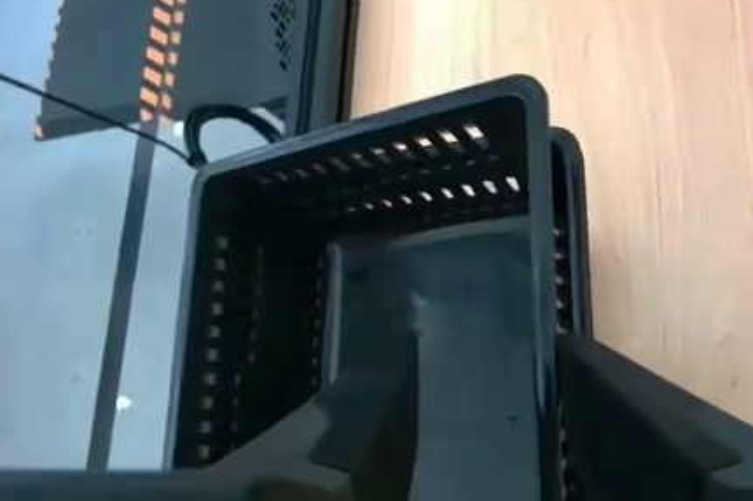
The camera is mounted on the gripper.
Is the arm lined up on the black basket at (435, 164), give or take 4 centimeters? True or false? True
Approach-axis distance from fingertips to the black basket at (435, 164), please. 6.6 centimeters
